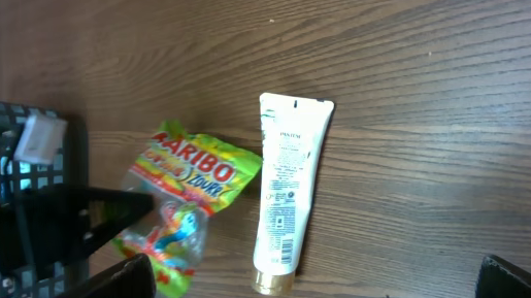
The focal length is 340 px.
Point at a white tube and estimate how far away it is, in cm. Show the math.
Location: (294, 116)
Edge pixels: (271, 294), (297, 97)
Size in pixels = √((297 − 271)² + (294 − 97)²) = 199 px
True size ≈ 21.0 cm
Depth = focal length × true size / size in pixels = 340 × 21.0 / 199 = 35.9 cm
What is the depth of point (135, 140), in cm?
53.4
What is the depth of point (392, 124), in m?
0.330
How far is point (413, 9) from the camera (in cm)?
31.7
